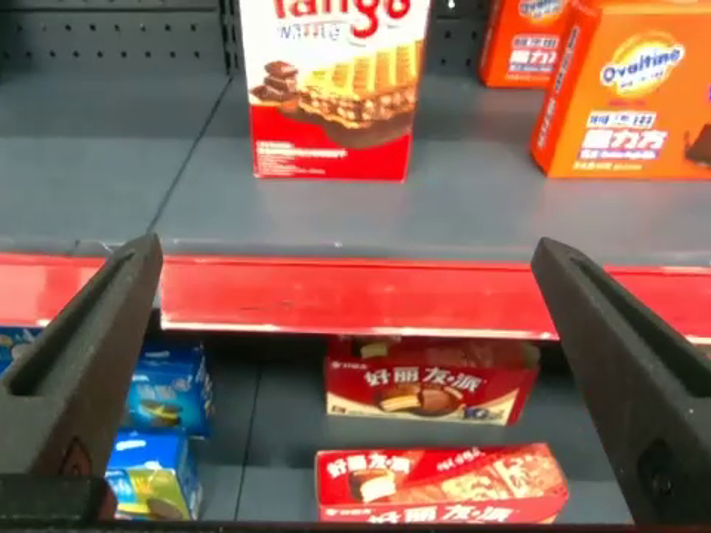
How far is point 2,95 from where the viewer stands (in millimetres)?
414

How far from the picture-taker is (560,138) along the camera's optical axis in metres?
0.31

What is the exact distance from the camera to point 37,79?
447mm

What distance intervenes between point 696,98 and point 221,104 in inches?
13.20

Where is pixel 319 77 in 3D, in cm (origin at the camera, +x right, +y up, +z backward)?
(-2.1, 10.7, -27.5)

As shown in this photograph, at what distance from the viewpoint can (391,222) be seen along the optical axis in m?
0.28

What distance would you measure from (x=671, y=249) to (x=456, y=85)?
27.1 cm

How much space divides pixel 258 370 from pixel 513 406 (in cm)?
33.4

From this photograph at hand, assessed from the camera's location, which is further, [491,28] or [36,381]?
[491,28]

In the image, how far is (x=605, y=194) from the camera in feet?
1.02

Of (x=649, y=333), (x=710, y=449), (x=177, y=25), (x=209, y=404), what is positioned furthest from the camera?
(x=209, y=404)

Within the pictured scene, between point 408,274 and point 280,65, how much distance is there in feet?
0.44

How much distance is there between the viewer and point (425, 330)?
0.27 m

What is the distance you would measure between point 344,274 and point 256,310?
5.1cm

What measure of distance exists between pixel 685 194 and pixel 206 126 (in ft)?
1.09

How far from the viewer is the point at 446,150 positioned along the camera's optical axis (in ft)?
1.18

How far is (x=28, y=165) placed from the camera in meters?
0.32

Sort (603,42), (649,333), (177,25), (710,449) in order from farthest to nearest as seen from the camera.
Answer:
(177,25)
(603,42)
(649,333)
(710,449)

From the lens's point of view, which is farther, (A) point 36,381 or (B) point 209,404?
(B) point 209,404

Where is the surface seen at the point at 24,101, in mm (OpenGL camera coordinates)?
(-289, 144, -403)

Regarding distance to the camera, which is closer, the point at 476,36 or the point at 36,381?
the point at 36,381

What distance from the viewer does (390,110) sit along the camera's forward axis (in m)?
0.29

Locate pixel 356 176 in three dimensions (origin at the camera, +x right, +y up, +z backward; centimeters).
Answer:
(0.0, 5.9, -32.1)
